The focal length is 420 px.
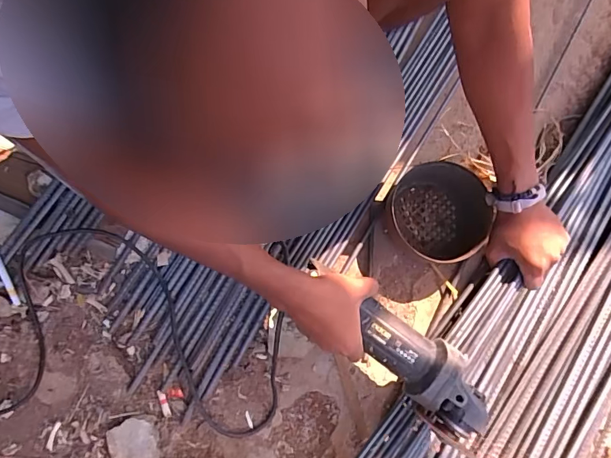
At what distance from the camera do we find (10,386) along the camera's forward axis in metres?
0.564

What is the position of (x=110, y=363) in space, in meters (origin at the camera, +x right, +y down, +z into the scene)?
(-0.269, 0.186, 0.584)

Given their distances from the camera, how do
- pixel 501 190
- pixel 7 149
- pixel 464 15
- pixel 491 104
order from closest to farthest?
1. pixel 464 15
2. pixel 491 104
3. pixel 501 190
4. pixel 7 149

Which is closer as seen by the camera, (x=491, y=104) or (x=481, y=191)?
(x=491, y=104)

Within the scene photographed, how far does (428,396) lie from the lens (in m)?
0.461

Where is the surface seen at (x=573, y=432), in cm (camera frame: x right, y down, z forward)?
(35.2, 26.8, 55.7)

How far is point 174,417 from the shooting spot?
1.862 ft

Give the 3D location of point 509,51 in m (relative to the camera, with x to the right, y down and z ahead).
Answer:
(0.209, -0.182, 0.433)

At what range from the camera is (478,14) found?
1.386 feet

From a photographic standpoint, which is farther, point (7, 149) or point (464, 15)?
point (7, 149)

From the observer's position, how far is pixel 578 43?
0.725 m

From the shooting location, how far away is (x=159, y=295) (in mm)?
596

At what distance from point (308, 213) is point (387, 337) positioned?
208mm

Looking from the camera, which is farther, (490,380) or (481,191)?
(481,191)

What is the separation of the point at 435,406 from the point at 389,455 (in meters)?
0.098

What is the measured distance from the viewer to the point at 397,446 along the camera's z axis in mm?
508

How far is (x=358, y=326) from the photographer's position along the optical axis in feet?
1.565

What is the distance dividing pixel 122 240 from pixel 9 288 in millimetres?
157

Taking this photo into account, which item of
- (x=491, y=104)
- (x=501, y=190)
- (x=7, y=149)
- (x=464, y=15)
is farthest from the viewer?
(x=7, y=149)

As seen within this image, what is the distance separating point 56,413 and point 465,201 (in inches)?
25.31

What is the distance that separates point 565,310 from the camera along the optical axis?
59.5 centimetres

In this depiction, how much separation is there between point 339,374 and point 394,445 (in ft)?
0.367

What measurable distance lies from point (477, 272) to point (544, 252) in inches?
4.01
